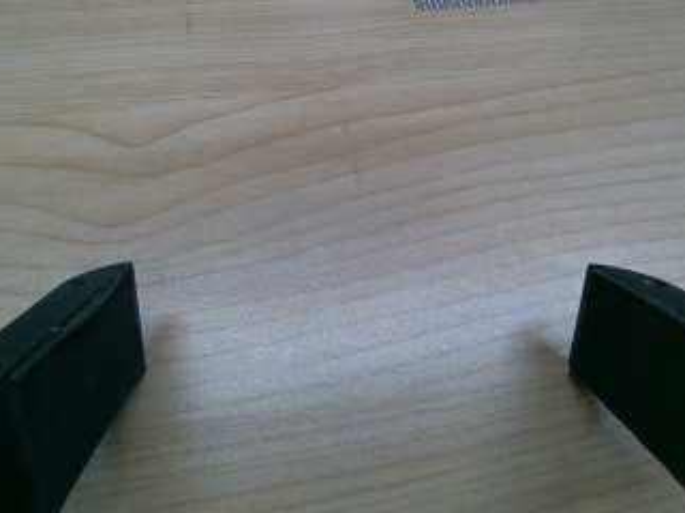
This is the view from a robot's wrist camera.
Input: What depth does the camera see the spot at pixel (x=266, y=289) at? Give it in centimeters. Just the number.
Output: 10.6
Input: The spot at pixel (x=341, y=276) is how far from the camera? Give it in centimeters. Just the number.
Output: 10.8
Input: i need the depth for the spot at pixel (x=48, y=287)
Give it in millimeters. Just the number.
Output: 103
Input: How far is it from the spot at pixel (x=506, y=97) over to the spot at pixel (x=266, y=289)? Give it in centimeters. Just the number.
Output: 8.9
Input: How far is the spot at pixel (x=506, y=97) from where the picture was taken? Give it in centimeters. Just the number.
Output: 13.5
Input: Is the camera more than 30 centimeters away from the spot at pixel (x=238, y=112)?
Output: no
